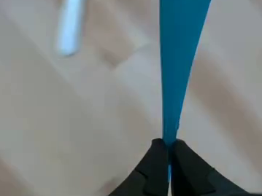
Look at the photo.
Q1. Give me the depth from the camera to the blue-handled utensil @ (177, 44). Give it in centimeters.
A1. Approx. 8.2 cm

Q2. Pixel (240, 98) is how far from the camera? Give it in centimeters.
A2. Approx. 23.2 cm

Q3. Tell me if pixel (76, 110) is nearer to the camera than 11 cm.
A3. No

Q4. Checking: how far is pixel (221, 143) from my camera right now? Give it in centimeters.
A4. Approx. 23.0 cm

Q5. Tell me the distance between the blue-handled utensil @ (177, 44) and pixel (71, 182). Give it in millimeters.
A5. Approx. 194 mm

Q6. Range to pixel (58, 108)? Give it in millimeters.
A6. Approx. 233 mm

